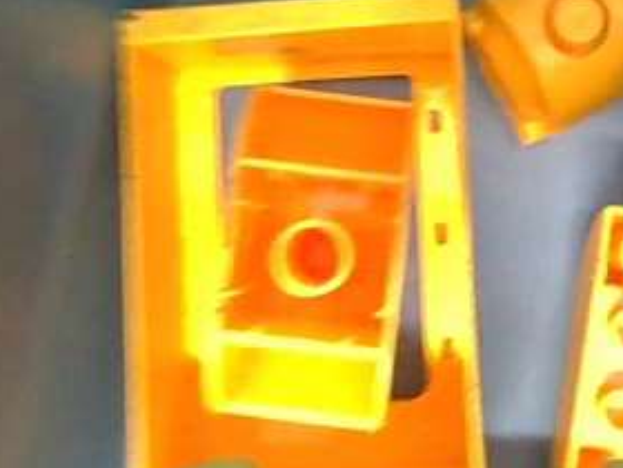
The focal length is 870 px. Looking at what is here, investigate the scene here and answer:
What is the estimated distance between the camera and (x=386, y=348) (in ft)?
0.50

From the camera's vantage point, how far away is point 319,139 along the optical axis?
159 mm

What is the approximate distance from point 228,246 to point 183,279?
31mm

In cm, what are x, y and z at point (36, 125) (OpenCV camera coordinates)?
(-4.2, -1.7, 14.1)

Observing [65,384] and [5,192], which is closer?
[5,192]

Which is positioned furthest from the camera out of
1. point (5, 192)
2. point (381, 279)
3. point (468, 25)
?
point (468, 25)

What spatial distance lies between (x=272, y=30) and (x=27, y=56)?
0.152 ft

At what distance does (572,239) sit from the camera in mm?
190

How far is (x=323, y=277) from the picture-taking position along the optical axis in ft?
0.51

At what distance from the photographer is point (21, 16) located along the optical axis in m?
0.13

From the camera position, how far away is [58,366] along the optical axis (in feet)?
0.52

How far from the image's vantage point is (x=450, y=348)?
7.04 inches

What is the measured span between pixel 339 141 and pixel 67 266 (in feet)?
0.17

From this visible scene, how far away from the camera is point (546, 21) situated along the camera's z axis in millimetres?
162

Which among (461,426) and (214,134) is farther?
(214,134)

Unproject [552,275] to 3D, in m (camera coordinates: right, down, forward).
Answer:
(0.054, 0.009, 0.190)

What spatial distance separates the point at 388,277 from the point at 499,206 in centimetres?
4.8

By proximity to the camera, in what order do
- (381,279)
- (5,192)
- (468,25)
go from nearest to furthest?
(5,192), (381,279), (468,25)

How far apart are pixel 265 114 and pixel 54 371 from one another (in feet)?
0.19

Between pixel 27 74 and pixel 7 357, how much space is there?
43mm

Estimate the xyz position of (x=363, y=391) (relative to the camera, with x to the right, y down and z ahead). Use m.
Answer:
(0.010, 0.030, 0.170)

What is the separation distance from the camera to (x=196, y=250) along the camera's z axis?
18.7 cm
